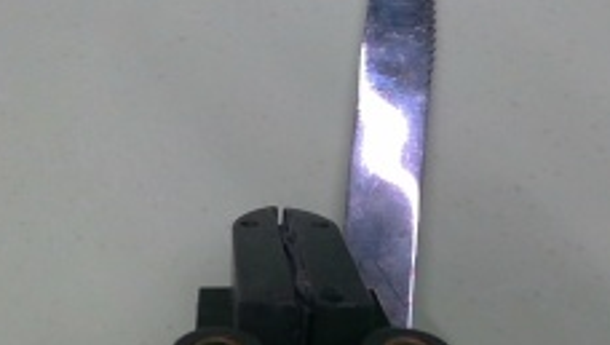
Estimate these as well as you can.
depth of the blade seen at x=394, y=102
(Unit: millimetres) 129
